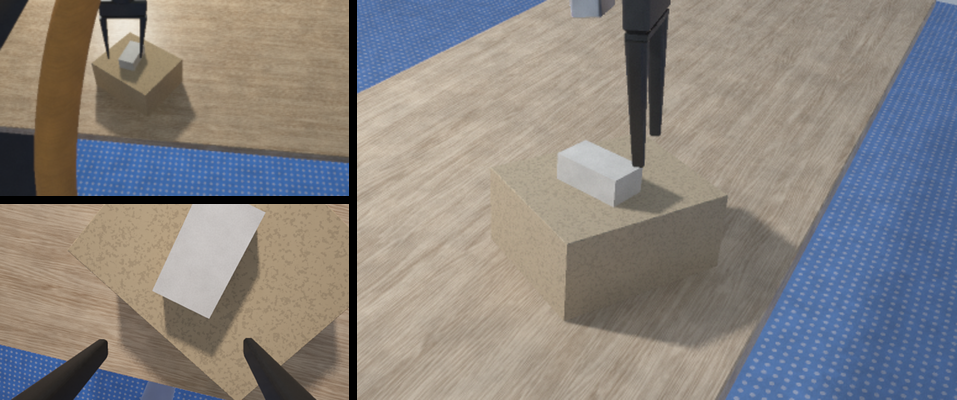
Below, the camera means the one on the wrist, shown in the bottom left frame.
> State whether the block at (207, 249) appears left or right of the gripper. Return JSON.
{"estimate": "right"}
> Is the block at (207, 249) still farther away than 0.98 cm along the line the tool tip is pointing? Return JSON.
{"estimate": true}
